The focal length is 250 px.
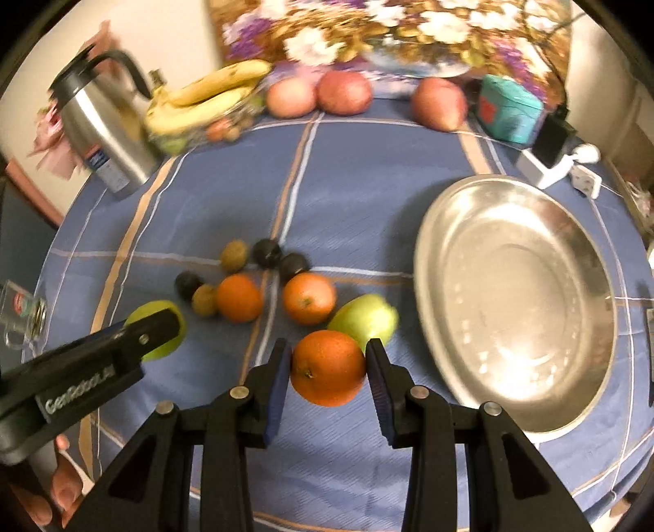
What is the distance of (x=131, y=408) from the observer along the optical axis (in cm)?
16.3

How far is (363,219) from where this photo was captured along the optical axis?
214 mm

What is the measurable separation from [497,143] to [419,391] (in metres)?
0.351

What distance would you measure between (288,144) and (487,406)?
1.031 ft

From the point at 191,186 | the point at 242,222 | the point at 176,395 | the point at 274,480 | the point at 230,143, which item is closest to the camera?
the point at 274,480

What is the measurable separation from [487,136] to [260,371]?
38.1 centimetres

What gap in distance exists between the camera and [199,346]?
0.607 ft

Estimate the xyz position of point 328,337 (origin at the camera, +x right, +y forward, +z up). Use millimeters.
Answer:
(1, 113, -26)

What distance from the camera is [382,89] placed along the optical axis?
29.6cm

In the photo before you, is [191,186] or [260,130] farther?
[260,130]

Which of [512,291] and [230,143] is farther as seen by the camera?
[230,143]

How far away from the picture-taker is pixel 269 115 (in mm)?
318

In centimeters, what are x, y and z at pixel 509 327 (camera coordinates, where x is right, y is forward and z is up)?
(14.8, 16.1, -3.7)

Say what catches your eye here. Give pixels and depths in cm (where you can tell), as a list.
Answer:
- glass (22, 321)
- steel plate (515, 303): 16.7 cm

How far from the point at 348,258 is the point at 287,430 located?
0.459ft

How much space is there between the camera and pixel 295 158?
0.854 ft

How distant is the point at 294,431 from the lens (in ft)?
0.498

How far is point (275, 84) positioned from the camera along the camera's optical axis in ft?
0.875
